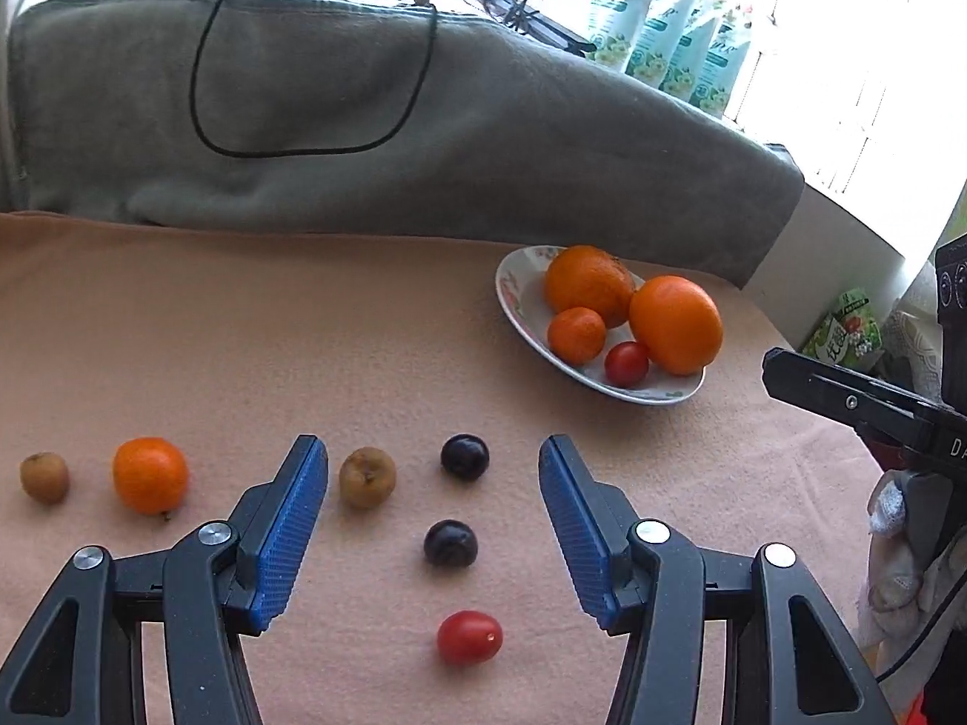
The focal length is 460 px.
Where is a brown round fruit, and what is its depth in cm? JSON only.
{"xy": [370, 470], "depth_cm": 19.5}
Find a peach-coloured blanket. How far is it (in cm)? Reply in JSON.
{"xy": [81, 337], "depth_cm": 22.6}
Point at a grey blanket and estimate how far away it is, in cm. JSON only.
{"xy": [522, 143], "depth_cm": 32.6}
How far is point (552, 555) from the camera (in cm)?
19.8
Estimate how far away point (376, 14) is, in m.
0.26
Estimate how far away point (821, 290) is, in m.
0.60
